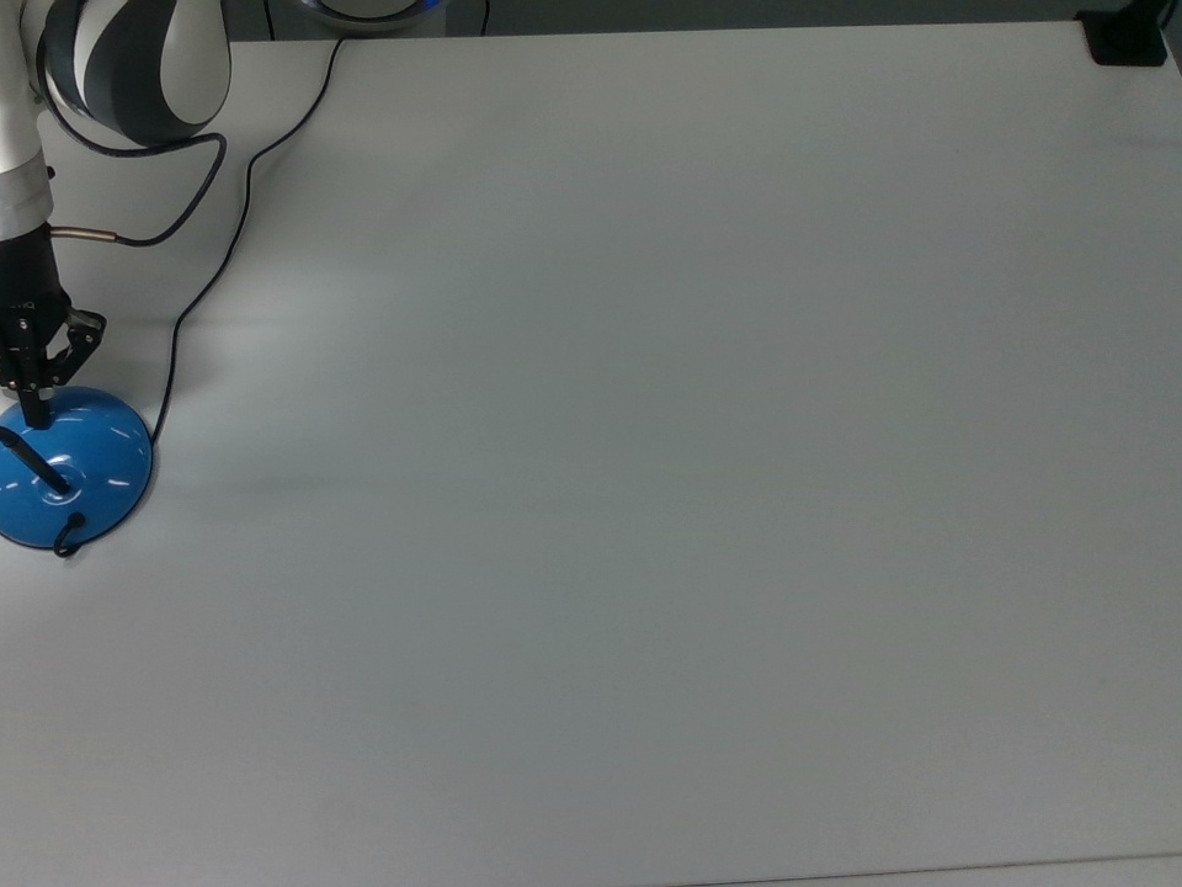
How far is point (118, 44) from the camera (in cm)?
66.1
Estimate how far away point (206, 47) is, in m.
0.683
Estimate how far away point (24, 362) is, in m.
0.809
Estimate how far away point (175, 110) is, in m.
0.684
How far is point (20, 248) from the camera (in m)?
0.736
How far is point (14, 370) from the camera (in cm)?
81.9
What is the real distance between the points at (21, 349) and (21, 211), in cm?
12.5
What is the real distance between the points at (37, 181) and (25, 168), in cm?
1.5
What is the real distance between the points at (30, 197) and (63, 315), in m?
0.103
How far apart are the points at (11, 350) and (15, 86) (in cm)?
21.2
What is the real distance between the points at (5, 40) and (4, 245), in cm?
14.0
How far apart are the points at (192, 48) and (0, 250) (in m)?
0.191
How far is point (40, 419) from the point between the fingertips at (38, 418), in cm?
1.4
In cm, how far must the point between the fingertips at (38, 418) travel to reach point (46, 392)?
3.5
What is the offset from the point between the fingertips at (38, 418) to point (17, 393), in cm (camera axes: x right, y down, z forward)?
-0.4, -1.8, -3.1
